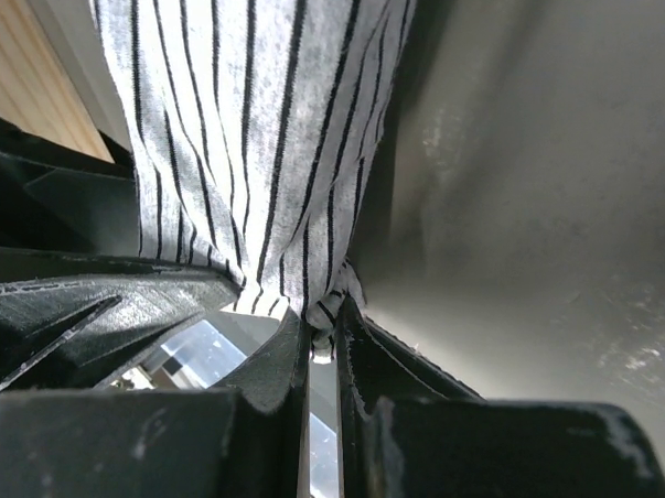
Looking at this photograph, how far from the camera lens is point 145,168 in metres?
0.107

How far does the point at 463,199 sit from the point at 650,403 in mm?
60

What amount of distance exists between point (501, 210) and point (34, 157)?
5.94 inches

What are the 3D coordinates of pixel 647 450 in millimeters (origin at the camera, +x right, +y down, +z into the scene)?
(24, 15, 32)

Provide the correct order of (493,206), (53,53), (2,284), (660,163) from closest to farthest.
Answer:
(660,163), (493,206), (2,284), (53,53)

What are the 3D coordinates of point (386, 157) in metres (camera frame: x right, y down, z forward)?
(0.012, -0.021, 0.100)

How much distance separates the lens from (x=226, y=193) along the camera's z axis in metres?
0.092

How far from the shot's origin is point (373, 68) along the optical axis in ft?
0.221

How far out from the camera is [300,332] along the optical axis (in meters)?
0.109

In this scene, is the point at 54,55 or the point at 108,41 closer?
the point at 108,41

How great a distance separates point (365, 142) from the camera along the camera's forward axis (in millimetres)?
83

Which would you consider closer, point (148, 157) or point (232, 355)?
point (148, 157)

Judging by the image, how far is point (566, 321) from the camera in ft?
0.306

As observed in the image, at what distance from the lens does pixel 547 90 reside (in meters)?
0.066

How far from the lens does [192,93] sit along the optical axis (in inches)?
3.00

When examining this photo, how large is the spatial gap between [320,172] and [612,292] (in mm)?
60

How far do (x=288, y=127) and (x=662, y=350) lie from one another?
0.268 ft

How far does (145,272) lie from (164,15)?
8.0 centimetres

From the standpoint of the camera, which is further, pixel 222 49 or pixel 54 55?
pixel 54 55

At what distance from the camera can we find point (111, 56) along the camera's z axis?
0.080 metres

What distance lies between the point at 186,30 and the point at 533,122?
0.189ft

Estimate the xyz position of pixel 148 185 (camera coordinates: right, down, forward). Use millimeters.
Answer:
(-48, -17, 113)

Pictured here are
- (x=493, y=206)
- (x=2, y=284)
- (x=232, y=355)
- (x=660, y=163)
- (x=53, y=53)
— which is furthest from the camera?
(x=232, y=355)
